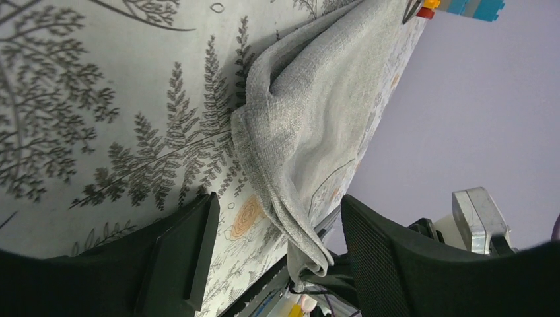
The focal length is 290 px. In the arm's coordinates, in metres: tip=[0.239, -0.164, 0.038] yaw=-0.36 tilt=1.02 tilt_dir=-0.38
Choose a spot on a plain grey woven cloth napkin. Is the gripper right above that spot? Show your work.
Plain grey woven cloth napkin: at (300, 122)
Where the gripper would land: (277, 197)
Offset right in the picture ≈ 0.031 m
Offset up in the picture ≈ 0.026 m
Picture right, in the arm's axes = (cos(yaw), sin(yaw)) = (cos(-0.36), sin(-0.36)) = (0.936, -0.352)
Picture up, in the arm's axes = (-sin(yaw), cos(yaw)) = (0.352, 0.936)
Move = offset right * picture right + offset up * picture up = 0.031 * (0.936, -0.352) + 0.026 * (0.352, 0.936) = (0.038, 0.013) m
Goal = tip + move = (0.239, -0.164) + (0.038, 0.013) = (0.277, -0.151) m
Length of the move = sqrt(0.038^2 + 0.013^2) = 0.040 m
Lined up (within 0.02 m)? 0.040 >= 0.02, so no
